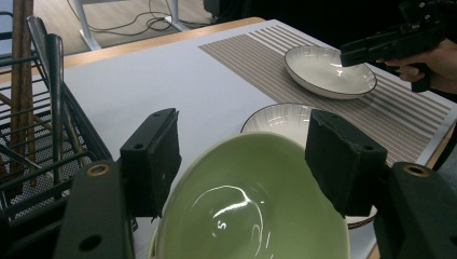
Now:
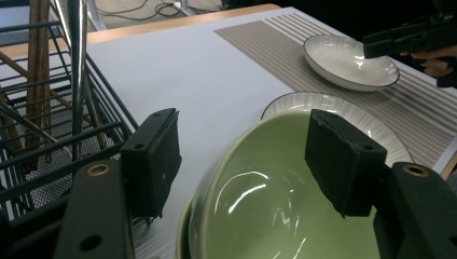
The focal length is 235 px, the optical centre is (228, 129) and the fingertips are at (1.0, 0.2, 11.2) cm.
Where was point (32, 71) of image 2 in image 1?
[16, 100]
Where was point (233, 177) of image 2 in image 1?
[206, 193]
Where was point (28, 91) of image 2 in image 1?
[12, 119]
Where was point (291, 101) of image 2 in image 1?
[271, 113]
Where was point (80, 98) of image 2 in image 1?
[59, 125]
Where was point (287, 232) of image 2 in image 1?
[259, 243]
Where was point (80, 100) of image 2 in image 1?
[59, 127]
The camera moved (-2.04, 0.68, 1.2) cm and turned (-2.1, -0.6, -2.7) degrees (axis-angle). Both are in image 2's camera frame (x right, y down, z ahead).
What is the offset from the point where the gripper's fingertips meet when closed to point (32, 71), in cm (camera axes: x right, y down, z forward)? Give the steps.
Same point in image 1: (16, 100)
Lens distortion: small
Corrected for the turn = (16, 100) rotated by (2.1, 0.6, 2.7) degrees = (21, 82)
Disparity in x = 21 - 32 = -11 px
Pixels from centre = 21 - 228 = -207 px
Depth = (focal length · move right - pixels from centre · move ahead) / disparity = (235 · (-2.04) - (-207) · 1.2) / (-11) = (-479.4 - (-248.4)) / (-11) = -231 / (-11) = 21.0 cm
Right of the camera ≈ -17.7 cm
Down from the camera ≈ -5.2 cm
From the fingertips = (right, down, depth) - fingertips = (-17.7, -5.2, 21.0) - (1.0, 0.2, 11.2) = (-18.7, -5.4, 9.8) cm
Between the fingers? no
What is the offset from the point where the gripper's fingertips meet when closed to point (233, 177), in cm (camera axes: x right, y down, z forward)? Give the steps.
Same point in image 1: (206, 193)
Lens distortion: small
Corrected for the turn = (206, 193) rotated by (2.1, 0.6, 2.7) degrees = (206, 183)
Disparity in x = 206 - 233 = -27 px
Pixels from centre = 206 - 228 = -22 px
Depth = (focal length · move right - pixels from centre · move ahead) / disparity = (235 · (-2.04) - (-22) · 1.2) / (-27) = (-479.4 - (-26.4)) / (-27) = -453 / (-27) = 16.8 cm
Right of the camera = (x - centre x) · depth / focal length = (233 - 228) · 16.8 / 235 = 0.4 cm
Down from the camera = (y - centre y) · depth / focal length = (177 - 129) · 16.8 / 235 = 3.4 cm
From the fingertips = (right, down, depth) - fingertips = (0.4, 3.4, 16.8) - (1.0, 0.2, 11.2) = (-0.6, 3.2, 5.6) cm
Between the fingers? no
